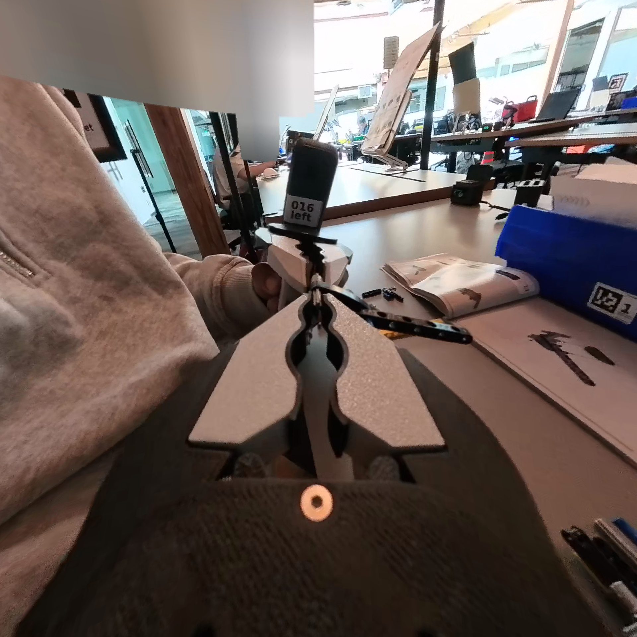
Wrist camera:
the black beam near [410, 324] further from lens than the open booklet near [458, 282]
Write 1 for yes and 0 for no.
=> 0
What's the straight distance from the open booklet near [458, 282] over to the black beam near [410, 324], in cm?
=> Somewhere around 24.4 cm.
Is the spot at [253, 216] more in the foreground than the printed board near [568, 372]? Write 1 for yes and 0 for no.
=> 0
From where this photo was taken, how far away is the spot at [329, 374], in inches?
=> About 10.9 in from the camera.
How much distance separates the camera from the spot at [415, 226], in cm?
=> Roughly 64.8 cm from the viewpoint.
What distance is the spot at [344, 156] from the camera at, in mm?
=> 4734 mm, roughly.
